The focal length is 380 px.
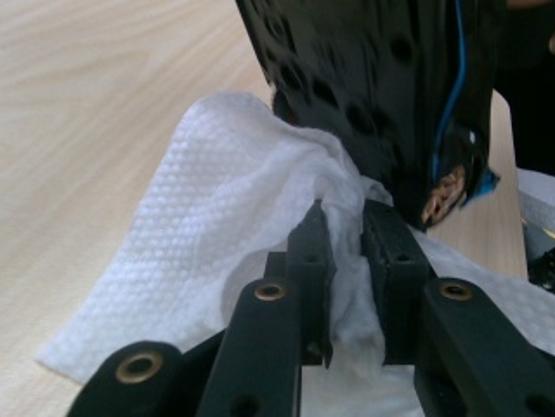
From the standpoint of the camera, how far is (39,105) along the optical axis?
0.171 metres

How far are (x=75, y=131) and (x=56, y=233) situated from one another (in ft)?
0.174

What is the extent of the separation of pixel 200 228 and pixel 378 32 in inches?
3.00

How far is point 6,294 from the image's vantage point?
0.120 metres

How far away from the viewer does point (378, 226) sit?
0.290 ft

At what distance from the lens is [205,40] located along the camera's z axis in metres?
0.242

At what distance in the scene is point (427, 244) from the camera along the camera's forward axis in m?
0.104

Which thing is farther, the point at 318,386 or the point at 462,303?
the point at 318,386

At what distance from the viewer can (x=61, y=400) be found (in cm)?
10.7

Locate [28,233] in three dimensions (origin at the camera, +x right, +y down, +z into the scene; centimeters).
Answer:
(-8.4, 0.9, 13.4)

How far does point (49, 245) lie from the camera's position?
13.3 cm

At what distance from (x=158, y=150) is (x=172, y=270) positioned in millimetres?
75

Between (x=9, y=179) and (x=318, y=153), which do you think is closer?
(x=318, y=153)

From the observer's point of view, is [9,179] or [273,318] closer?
[273,318]

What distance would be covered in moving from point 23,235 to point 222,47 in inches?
6.52

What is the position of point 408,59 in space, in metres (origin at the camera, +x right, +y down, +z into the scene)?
(0.023, -0.026, 0.064)

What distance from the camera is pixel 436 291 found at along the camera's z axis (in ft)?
0.222
